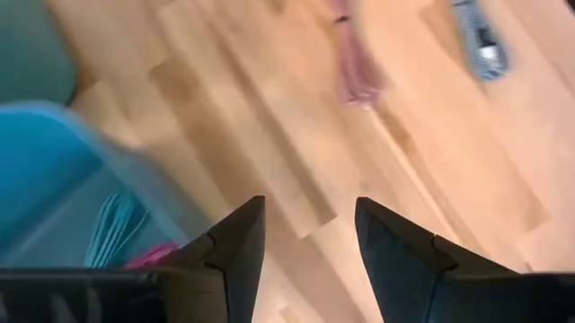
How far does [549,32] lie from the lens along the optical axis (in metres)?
0.294

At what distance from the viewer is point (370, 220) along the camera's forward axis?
91 millimetres

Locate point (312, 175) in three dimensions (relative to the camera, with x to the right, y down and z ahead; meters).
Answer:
(0.022, 0.011, 0.290)

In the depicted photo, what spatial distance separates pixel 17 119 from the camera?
18.5 centimetres

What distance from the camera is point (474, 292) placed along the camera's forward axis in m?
0.050

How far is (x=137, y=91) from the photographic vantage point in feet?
0.983

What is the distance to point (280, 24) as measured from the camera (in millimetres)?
301

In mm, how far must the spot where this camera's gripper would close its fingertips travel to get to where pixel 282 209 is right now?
182

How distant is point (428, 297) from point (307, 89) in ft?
0.839

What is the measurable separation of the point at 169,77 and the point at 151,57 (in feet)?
0.095

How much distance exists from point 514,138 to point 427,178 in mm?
97

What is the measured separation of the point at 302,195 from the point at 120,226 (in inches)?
7.10

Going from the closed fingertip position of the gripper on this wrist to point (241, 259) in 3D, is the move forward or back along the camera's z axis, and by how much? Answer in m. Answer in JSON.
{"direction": "back", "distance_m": 0.045}

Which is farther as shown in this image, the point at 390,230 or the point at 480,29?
the point at 480,29

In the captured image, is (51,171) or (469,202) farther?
(469,202)

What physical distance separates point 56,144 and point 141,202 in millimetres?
89

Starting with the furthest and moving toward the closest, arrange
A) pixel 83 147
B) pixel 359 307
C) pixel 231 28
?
pixel 231 28 > pixel 359 307 > pixel 83 147

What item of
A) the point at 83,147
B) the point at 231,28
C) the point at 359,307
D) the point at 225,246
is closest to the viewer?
the point at 225,246

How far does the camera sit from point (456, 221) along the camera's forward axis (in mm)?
284

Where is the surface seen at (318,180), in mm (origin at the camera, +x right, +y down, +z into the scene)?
(29, 16, 290)

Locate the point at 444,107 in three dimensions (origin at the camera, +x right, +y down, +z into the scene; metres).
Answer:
(0.156, -0.058, 0.292)

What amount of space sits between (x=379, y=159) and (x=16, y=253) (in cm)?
37.0

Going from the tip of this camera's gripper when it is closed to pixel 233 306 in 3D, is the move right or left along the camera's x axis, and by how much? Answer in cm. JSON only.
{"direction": "left", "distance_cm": 2.2}

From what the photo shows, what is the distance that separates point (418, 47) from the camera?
0.296 meters

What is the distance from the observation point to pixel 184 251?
65mm

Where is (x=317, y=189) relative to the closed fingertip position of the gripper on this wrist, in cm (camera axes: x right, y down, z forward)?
(1.8, 0.6, 17.9)
